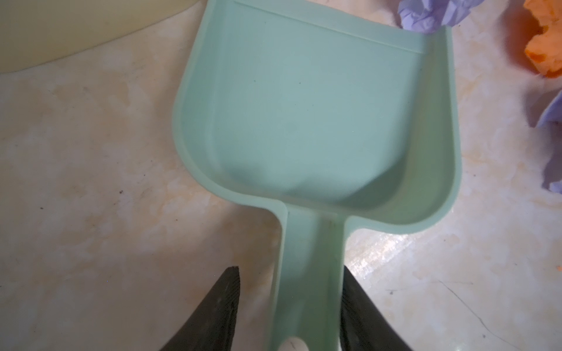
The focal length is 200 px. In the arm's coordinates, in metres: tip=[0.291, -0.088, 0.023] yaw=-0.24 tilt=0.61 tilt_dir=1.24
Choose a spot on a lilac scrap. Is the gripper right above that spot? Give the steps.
Lilac scrap: at (425, 15)
Where the gripper would land: (281, 281)
Offset right in the image ≈ 0.095 m
Offset up in the image ≈ 0.146 m
Image right, in the arm's axes = (cos(yaw), sin(yaw)) = (cos(-0.24), sin(-0.24)) = (0.971, -0.238)
Image up, in the arm's axes = (-sin(yaw), cos(yaw)) = (0.238, 0.971)
Move = offset right × image right + offset up × image up = 0.095 × (0.971, -0.238) + 0.146 × (0.238, 0.971) = (0.127, 0.119) m
Goal = tip + move = (0.291, -0.088) + (0.127, 0.119) = (0.418, 0.031) m
Length of the move = √(0.127² + 0.119²) = 0.174 m
Lined up (within 0.02 m)? 0.174 ≥ 0.02, so no
